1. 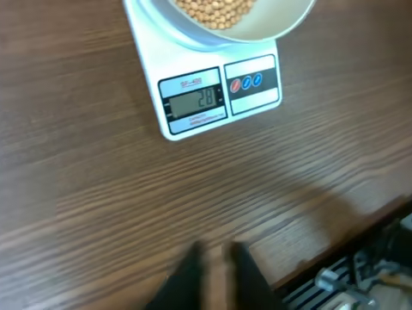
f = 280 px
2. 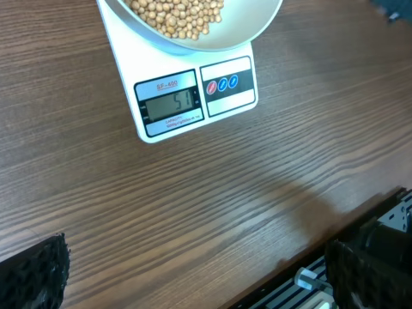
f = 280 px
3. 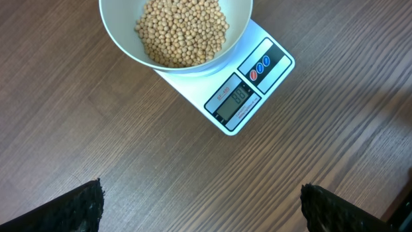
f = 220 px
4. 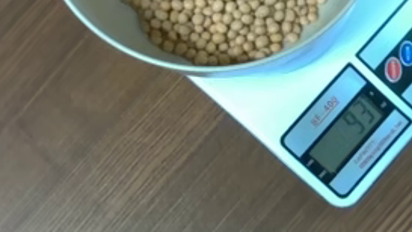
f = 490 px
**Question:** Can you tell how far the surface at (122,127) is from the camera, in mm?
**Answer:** about 339mm

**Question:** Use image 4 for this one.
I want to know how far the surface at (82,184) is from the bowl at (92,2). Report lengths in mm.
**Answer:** about 125mm

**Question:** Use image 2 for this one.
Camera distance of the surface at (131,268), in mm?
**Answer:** about 305mm

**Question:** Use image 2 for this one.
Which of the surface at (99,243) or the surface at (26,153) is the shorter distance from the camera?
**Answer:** the surface at (26,153)

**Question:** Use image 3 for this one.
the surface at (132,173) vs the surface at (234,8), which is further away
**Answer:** the surface at (132,173)

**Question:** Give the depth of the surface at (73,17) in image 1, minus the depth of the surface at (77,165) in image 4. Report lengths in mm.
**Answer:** -87mm

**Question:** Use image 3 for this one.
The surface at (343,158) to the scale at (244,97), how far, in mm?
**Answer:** about 175mm

